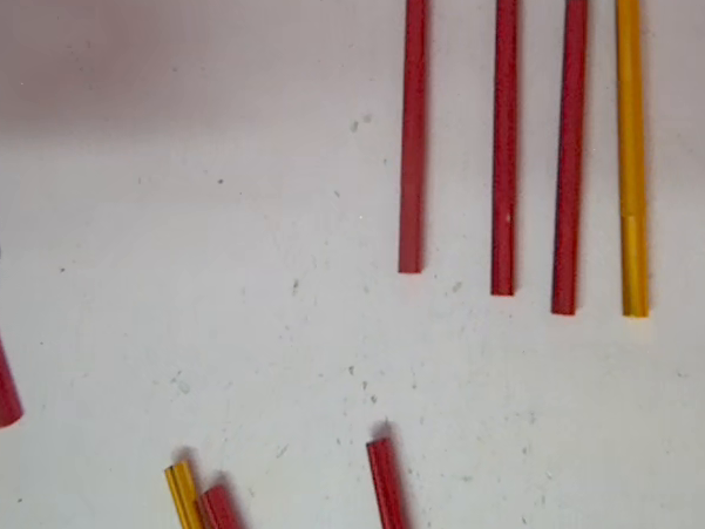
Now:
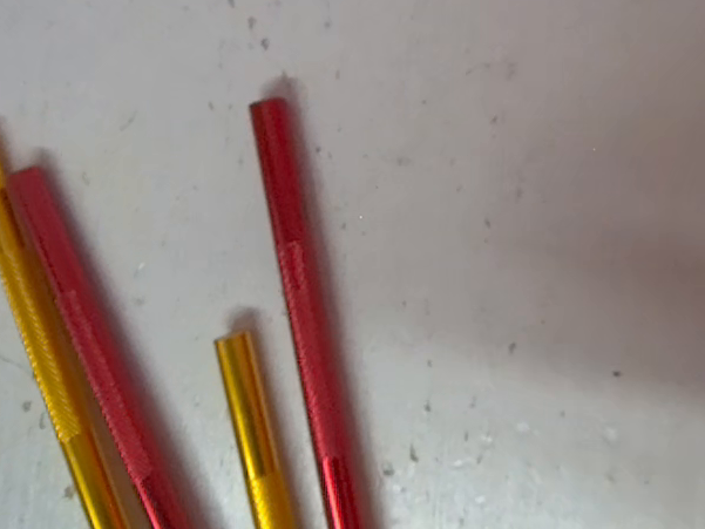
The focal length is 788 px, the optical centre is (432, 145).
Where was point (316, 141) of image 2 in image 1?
[409, 465]
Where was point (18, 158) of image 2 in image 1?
[205, 479]
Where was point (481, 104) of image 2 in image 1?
[515, 440]
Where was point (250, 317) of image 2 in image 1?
out of view
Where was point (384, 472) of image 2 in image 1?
out of view
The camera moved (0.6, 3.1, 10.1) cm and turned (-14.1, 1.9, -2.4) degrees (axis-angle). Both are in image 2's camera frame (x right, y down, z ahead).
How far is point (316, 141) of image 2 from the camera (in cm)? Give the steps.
In image 1: (409, 465)
Lens distortion: small, but non-square pixels can throw off triangulation
Depth ~ 16.3 cm
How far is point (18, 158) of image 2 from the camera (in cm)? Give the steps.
In image 1: (205, 479)
Lens distortion: small, but non-square pixels can throw off triangulation
Depth ~ 18.1 cm
